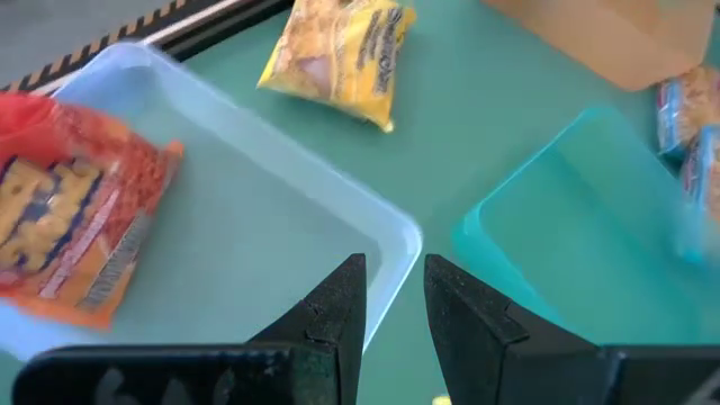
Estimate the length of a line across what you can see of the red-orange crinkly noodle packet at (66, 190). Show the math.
Real size ~ 12.5 cm
Endpoints: (25, 306), (95, 112)
Apparent size = sqrt((95 - 25)**2 + (306 - 112)**2) = 206 px
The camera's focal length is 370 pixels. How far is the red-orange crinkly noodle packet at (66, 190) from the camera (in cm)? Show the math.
Depth = focal length * real size / apparent size = 370 * 12.5 / 206 = 22.5 cm
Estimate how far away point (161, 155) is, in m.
0.264
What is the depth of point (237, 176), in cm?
30.3
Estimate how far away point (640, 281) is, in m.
0.356
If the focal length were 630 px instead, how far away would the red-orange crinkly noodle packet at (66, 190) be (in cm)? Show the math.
Depth = focal length * real size / apparent size = 630 * 12.5 / 206 = 38.2 cm
